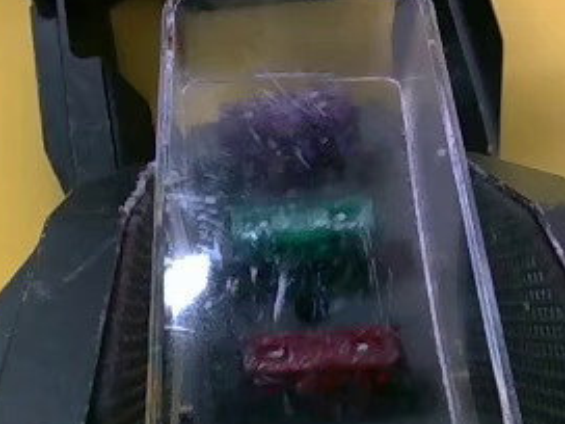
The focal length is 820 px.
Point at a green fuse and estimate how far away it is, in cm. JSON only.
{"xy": [287, 231], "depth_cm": 9.9}
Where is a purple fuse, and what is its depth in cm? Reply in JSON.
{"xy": [283, 138], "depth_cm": 10.8}
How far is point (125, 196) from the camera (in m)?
0.090
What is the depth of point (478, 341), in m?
0.085
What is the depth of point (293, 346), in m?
0.090
